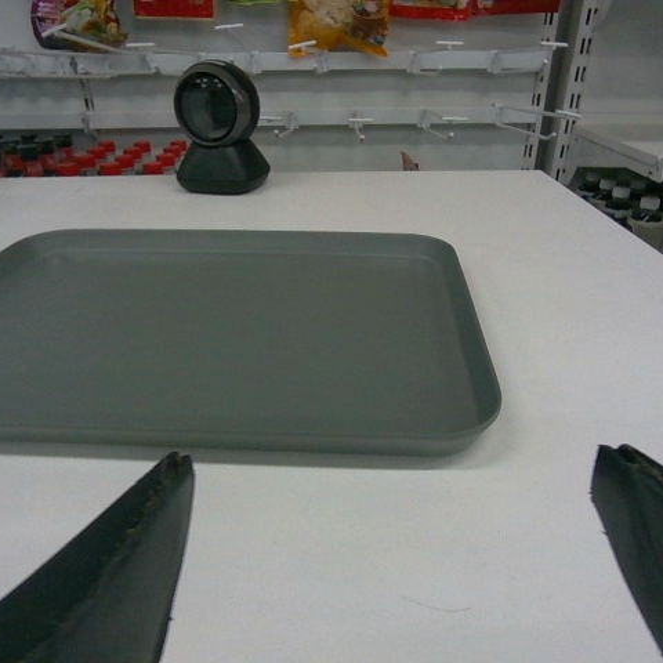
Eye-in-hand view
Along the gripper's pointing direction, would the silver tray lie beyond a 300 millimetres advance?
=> No
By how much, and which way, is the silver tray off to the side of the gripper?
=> 104 millimetres to the left
